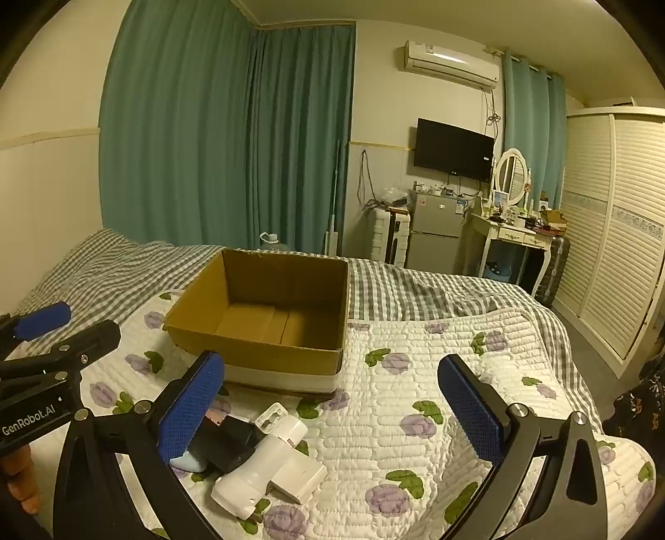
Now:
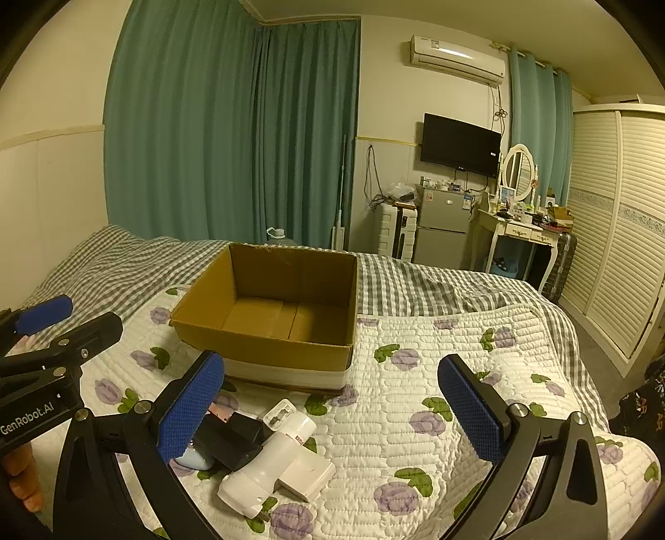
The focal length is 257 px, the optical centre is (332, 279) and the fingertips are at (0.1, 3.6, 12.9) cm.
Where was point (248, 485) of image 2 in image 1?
[241, 487]
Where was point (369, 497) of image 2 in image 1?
[361, 499]
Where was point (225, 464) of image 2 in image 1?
[218, 466]
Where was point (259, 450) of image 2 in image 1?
[252, 452]
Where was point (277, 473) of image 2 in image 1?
[269, 475]
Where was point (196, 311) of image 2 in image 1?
[189, 316]
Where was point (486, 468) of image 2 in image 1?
[477, 469]
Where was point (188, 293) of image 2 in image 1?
[181, 298]
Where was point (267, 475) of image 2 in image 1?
[259, 477]
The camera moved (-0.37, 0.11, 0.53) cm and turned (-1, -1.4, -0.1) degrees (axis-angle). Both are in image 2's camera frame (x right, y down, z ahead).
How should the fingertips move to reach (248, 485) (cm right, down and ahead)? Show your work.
Match in image 1: (241, 487)
Lens distortion: too large to triangulate
Estimated depth ≈ 16.7 cm
Right of the camera ≈ -7.6 cm
Down from the camera ≈ 18.7 cm
From the fingertips = (right, down, depth) - fingertips = (-7.6, 18.7, 16.7) - (0.1, 3.6, 12.9) = (-7.7, 15.1, 3.8) cm
Is that point where the fingertips would close? no
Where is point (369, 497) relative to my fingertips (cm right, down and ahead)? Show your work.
Match in image 1: (361, 499)
Lens distortion: too large to triangulate
Estimated depth ≈ 18.7 cm
Right of the camera ≈ 3.8 cm
Down from the camera ≈ 22.1 cm
From the fingertips = (right, down, depth) - fingertips = (3.8, 22.1, 18.7) - (0.1, 3.6, 12.9) = (3.7, 18.5, 5.8) cm
Is that point where the fingertips would close? no
